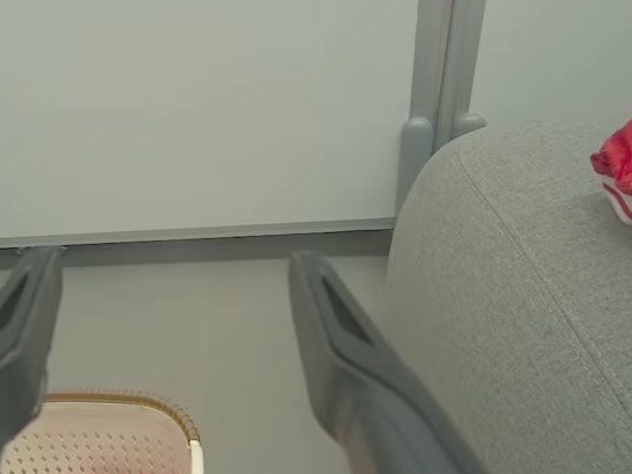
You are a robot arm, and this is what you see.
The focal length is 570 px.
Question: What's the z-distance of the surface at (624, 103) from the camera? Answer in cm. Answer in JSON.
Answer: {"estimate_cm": 86.2}

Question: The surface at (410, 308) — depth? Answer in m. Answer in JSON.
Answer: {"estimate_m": 0.534}

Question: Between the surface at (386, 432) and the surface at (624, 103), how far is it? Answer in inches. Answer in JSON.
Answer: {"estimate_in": 35.2}

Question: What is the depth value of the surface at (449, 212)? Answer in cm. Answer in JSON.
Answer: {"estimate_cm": 50.1}

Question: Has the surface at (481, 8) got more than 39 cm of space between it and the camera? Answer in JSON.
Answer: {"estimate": true}

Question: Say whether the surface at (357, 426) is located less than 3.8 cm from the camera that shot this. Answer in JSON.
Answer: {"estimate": false}

